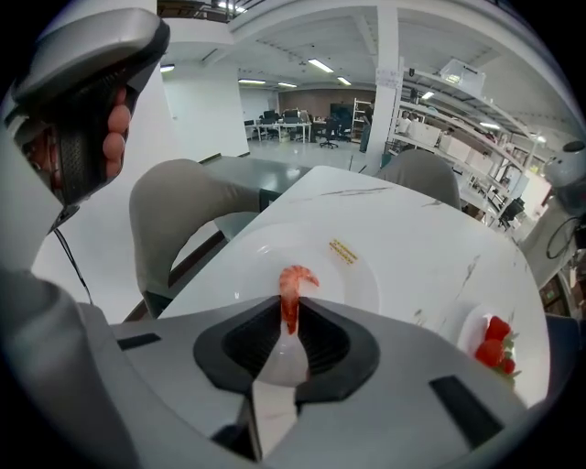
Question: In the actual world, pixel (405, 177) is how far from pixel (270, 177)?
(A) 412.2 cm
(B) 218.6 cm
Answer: (B) 218.6 cm

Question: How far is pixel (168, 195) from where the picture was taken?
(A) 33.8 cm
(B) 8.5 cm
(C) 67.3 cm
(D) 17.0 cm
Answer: (A) 33.8 cm

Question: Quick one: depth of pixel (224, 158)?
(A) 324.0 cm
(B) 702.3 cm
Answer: (A) 324.0 cm

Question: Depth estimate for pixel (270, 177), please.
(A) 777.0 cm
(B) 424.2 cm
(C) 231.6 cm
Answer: (C) 231.6 cm

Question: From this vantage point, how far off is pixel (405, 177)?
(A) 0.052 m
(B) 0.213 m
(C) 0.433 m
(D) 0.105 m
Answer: (C) 0.433 m

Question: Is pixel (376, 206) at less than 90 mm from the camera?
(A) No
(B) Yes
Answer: (A) No

